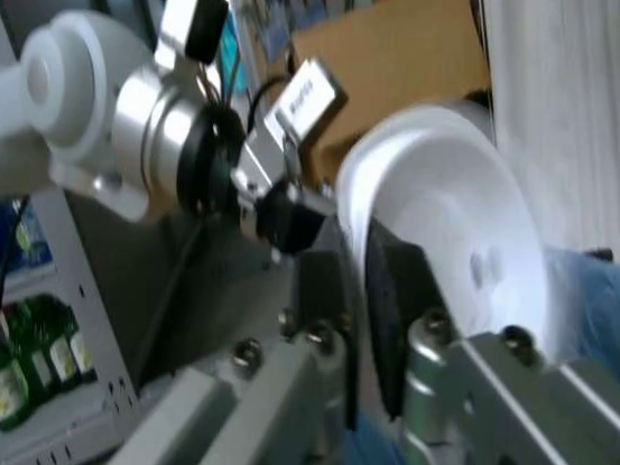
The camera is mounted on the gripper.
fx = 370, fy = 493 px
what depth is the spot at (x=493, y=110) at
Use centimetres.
64.8 cm
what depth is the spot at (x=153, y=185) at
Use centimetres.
26.4 cm
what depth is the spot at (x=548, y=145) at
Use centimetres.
53.0 cm
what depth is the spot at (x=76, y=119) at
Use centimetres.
25.5 cm
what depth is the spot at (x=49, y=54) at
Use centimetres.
24.8 cm
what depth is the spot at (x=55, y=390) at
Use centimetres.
83.6 cm
